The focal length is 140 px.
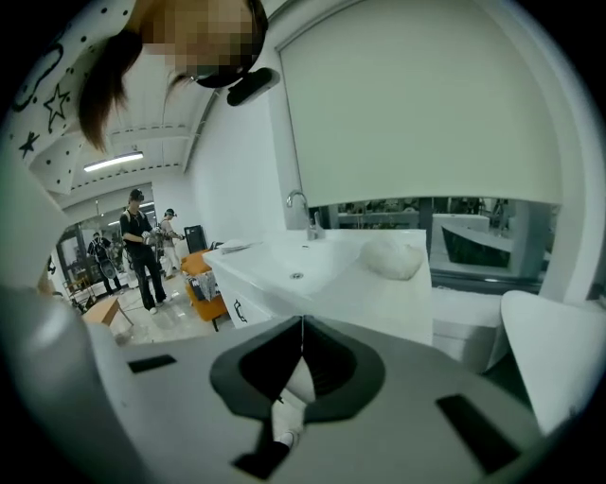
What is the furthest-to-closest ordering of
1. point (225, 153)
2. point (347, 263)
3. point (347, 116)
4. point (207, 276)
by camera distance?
1. point (225, 153)
2. point (207, 276)
3. point (347, 116)
4. point (347, 263)

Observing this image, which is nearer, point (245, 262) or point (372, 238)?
point (372, 238)

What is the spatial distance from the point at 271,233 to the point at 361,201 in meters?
0.661

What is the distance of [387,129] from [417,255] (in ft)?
2.133

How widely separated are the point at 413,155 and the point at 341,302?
0.717 m

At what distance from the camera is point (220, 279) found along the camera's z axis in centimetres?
70.8

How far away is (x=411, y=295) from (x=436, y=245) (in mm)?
1196

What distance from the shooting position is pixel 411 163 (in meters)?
0.517

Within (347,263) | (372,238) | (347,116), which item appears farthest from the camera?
(347,116)

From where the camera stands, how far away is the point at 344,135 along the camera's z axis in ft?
2.216

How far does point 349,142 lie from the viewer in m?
0.670

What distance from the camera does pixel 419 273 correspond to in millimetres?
254

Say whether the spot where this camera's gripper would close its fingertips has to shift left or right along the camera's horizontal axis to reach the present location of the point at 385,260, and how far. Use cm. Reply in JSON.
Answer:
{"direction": "right", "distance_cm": 19.5}

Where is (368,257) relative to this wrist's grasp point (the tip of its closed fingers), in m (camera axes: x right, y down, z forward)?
(0.181, -0.011, 0.258)

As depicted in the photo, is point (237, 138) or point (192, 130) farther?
point (192, 130)

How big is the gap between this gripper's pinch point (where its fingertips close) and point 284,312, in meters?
0.171

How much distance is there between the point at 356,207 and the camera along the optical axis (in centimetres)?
137.3

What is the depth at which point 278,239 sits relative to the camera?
35.39 inches

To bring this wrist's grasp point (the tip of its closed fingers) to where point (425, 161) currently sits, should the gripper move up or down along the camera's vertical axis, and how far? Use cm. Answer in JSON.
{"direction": "up", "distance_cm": 41.7}

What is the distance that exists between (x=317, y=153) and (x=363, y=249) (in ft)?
2.389

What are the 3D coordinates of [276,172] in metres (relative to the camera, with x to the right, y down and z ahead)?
(-0.186, -0.455, 0.863)

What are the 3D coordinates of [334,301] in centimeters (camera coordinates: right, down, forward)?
(5.4, 10.7, 24.3)

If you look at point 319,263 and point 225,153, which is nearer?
point 319,263

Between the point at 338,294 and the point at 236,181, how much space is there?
1.394 m

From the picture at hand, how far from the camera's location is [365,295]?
9.87 inches

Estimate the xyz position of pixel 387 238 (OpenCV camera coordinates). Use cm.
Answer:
(21.3, -0.9, 33.5)

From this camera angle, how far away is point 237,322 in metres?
0.780
